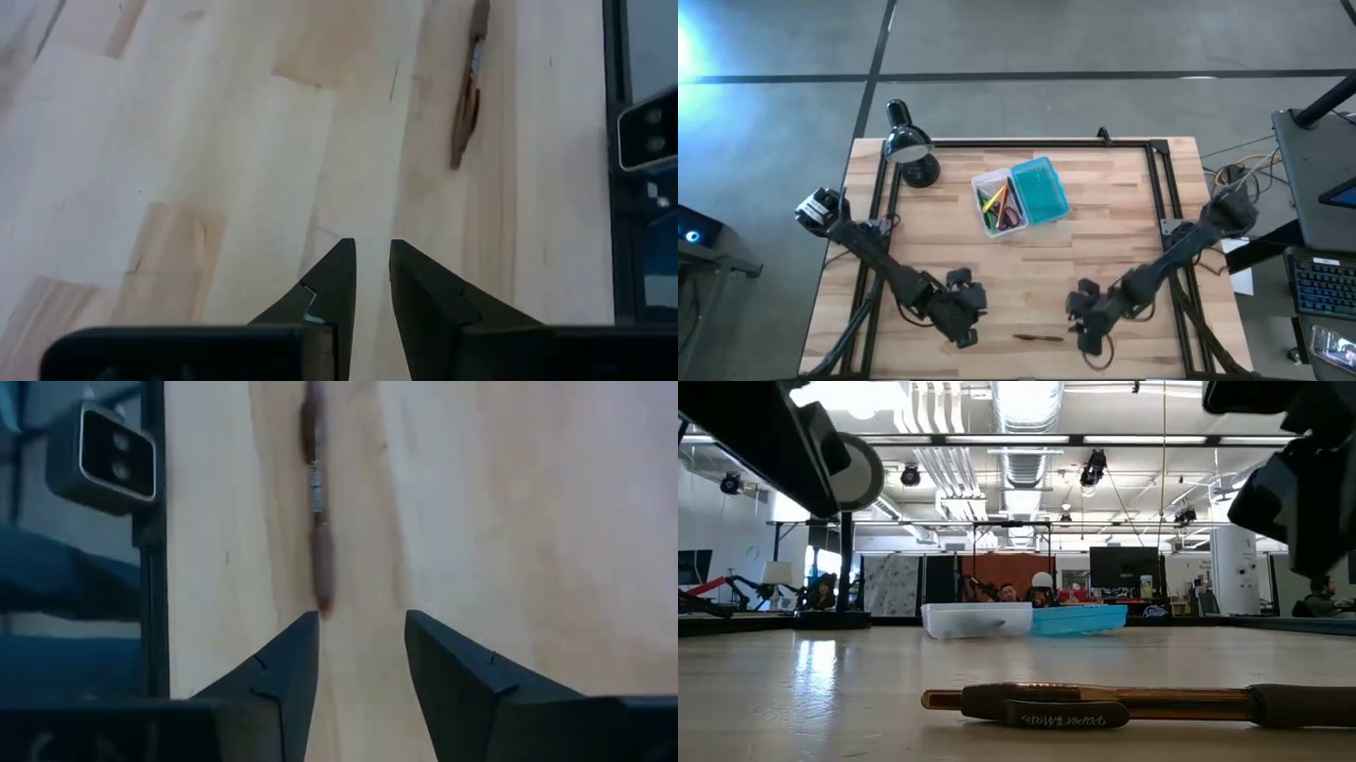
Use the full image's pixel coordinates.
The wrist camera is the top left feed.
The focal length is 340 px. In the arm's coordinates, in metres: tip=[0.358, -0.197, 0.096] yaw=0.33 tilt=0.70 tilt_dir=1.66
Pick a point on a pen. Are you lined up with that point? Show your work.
Pen: pixel (468, 95)
Where the gripper would land, going straight down: (329, 278)
Offset right in the image ≈ 0.094 m
Offset up in the image ≈ 0.123 m
Image right, in the arm's axes = (cos(yaw), sin(yaw)) = (cos(0.33), sin(0.33)) = (0.946, 0.324)
Image up, in the arm's axes = (-sin(yaw), cos(yaw)) = (-0.324, 0.946)
Move = offset right × image right + offset up × image up = 0.094 × (0.946, 0.324) + 0.123 × (-0.324, 0.946) = (0.049, 0.147) m
Goal = tip + move = (0.358, -0.197) + (0.049, 0.147) = (0.407, -0.050) m
Distance to move = √(0.049² + 0.147²) = 0.155 m
Lined up (within 0.02 m)? 0.155 ≥ 0.02, so no
